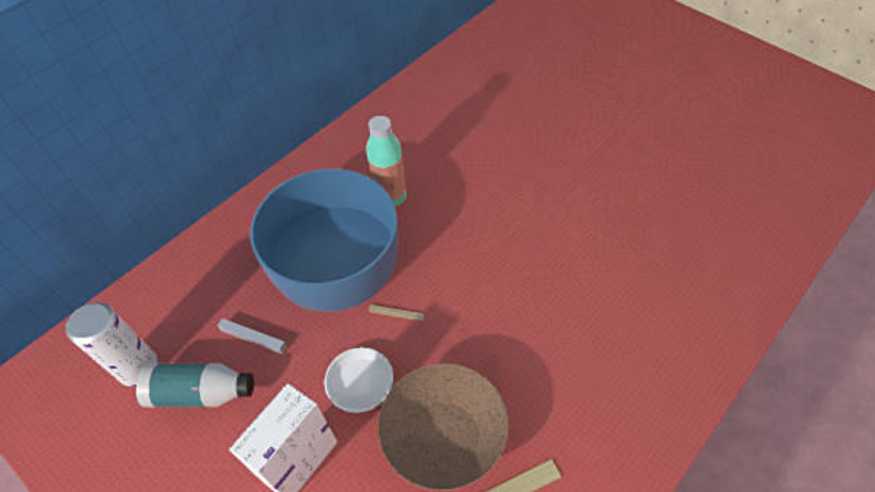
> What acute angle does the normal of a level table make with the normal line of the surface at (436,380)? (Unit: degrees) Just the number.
54
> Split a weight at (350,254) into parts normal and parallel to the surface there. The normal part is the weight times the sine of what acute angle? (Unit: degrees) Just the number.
90
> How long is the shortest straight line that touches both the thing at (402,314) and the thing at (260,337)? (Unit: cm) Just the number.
11.9
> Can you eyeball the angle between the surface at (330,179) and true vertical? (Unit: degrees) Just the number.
2
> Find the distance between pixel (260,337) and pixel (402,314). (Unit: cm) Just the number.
19.1
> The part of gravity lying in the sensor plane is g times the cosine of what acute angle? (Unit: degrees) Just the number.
55
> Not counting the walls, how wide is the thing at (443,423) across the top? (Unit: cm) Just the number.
15.1
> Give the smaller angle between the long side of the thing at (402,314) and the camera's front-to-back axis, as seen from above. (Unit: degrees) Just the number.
74
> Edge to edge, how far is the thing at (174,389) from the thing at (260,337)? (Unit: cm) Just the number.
4.7
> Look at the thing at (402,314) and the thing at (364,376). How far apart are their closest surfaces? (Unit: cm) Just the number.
6.3
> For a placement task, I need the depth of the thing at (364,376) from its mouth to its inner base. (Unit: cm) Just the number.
1.5
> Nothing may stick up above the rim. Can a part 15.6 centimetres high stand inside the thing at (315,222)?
nope
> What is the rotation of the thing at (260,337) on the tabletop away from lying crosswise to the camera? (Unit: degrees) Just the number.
23
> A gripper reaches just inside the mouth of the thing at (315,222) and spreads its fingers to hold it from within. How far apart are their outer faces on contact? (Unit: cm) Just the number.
19.0
